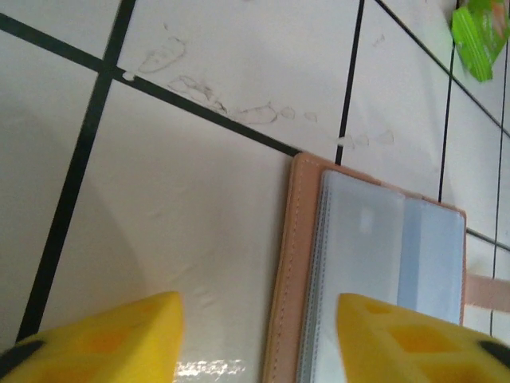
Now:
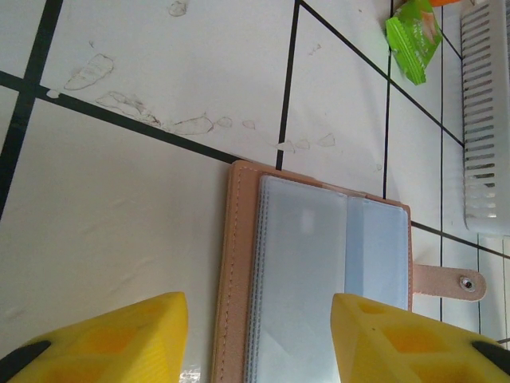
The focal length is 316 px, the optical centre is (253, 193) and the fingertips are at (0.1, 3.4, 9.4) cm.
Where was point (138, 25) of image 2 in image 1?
[209, 8]
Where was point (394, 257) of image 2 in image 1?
[449, 265]
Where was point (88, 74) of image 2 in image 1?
[161, 57]
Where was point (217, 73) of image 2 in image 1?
[283, 62]
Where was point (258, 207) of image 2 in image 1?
[319, 203]
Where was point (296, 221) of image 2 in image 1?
[355, 220]
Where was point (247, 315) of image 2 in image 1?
[303, 314]
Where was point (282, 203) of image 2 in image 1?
[343, 200]
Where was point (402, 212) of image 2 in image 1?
[458, 217]
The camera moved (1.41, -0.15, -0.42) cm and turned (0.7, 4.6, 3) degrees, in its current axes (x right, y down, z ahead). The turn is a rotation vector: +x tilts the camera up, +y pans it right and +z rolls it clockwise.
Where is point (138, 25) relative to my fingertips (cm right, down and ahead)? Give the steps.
Same point in image 1: (209, 8)
Lens distortion: small
With the camera's turn undone = (209, 8) rotated by (-0.7, -4.6, -3) degrees = (174, 14)
Parallax in x = 174 - 138 = 36 px
Pixels from centre = 174 - 253 = -79 px
Depth = (focal length * move right - pixels from centre * move ahead) / parallax = (316 * 1.41 - (-79) * (-0.42)) / 36 = (445.56 - 33.18) / 36 = 412.38 / 36 = 11.5 cm
Right of the camera = (x - centre x) * depth / focal length = (138 - 253) * 11.5 / 316 = -4.2 cm
Down from the camera = (y - centre y) * depth / focal length = (25 - 193) * 11.5 / 316 = -6.1 cm
From the fingertips = (right, down, depth) - fingertips = (-4.2, -6.1, 11.5) - (0.1, 3.4, 9.4) = (-4.3, -9.5, 2.1) cm
Between the fingers? no
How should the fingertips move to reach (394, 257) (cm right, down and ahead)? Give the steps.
Same point in image 1: (449, 265)
Lens distortion: small
With the camera's turn undone = (449, 265) rotated by (-0.7, -4.6, -3) degrees = (419, 256)
Parallax in x = 419 - 394 = 25 px
Pixels from centre = 419 - 253 = 166 px
Depth = (focal length * move right - pixels from centre * move ahead) / parallax = (316 * 1.41 - 166 * (-0.42)) / 25 = (445.56 - (-69.72)) / 25 = 515.28 / 25 = 20.6 cm
Right of the camera = (x - centre x) * depth / focal length = (394 - 253) * 20.6 / 316 = 9.2 cm
Down from the camera = (y - centre y) * depth / focal length = (257 - 193) * 20.6 / 316 = 4.2 cm
From the fingertips = (right, down, depth) - fingertips = (9.2, 4.2, 20.6) - (0.1, 3.4, 9.4) = (9.1, 0.8, 11.2) cm
Between the fingers? no
